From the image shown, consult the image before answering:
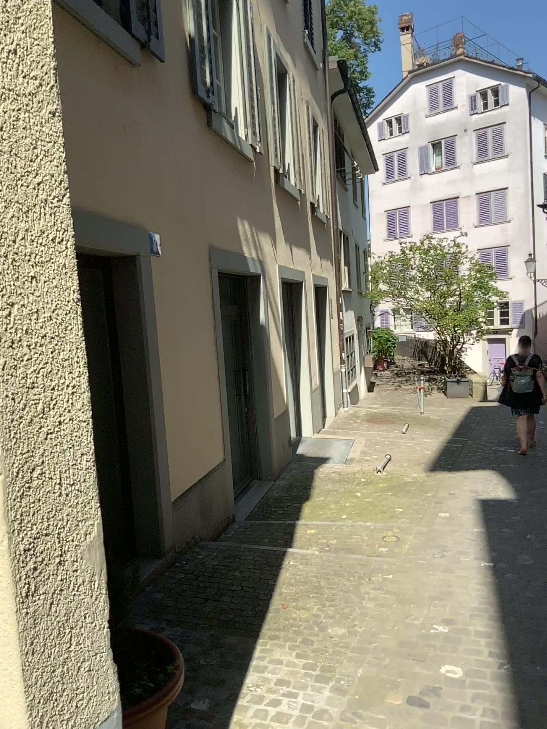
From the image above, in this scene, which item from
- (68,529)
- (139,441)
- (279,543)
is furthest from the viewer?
(279,543)

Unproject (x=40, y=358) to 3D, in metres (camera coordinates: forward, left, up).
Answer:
(1.19, 0.46, 0.01)

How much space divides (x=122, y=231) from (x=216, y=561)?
7.78 ft

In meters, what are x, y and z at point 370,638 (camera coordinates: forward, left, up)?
(3.14, -0.50, -1.43)

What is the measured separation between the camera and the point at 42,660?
3.86 ft

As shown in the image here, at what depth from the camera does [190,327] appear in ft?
16.1

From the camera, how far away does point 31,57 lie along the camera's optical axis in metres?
1.19

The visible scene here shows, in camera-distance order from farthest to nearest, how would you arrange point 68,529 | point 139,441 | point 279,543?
point 279,543
point 139,441
point 68,529

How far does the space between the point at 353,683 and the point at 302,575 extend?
4.53 ft

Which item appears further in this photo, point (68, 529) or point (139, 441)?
point (139, 441)

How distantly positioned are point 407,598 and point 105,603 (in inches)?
108

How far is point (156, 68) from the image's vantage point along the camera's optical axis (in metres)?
4.40

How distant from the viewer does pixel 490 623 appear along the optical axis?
10.7 ft

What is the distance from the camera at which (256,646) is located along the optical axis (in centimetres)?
305

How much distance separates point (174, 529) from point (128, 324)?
1.48 metres

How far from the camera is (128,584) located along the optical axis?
7.34 feet

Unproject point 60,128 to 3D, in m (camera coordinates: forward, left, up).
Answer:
(1.27, 0.45, 0.49)

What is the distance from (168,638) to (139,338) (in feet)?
6.00

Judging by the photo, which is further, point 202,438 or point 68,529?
point 202,438

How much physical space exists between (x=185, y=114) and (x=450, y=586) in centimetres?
407

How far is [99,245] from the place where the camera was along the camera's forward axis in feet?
11.9

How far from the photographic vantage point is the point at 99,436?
13.2ft
